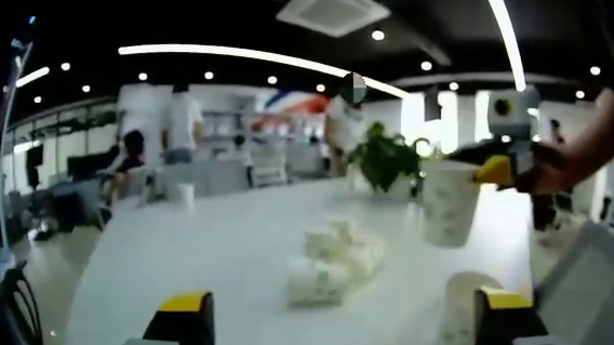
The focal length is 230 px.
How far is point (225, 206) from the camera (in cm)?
82.9
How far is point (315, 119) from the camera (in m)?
6.10
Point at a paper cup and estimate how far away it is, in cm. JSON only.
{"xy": [450, 189], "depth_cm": 19.9}
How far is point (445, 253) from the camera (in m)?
0.47
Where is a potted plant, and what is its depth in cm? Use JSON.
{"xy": [387, 161], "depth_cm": 85.1}
